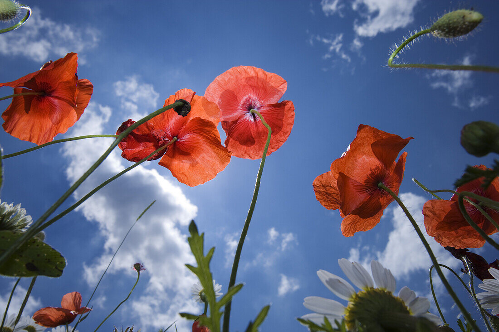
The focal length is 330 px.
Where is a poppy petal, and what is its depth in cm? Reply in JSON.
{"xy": [196, 153], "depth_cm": 20.8}
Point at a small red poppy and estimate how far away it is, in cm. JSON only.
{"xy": [363, 178], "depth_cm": 18.6}
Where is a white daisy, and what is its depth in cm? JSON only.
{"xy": [365, 297], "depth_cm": 11.1}
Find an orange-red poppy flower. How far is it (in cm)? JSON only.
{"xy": [188, 142], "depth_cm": 20.8}
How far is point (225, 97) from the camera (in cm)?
21.9
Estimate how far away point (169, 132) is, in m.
0.211
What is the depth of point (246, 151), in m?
0.225
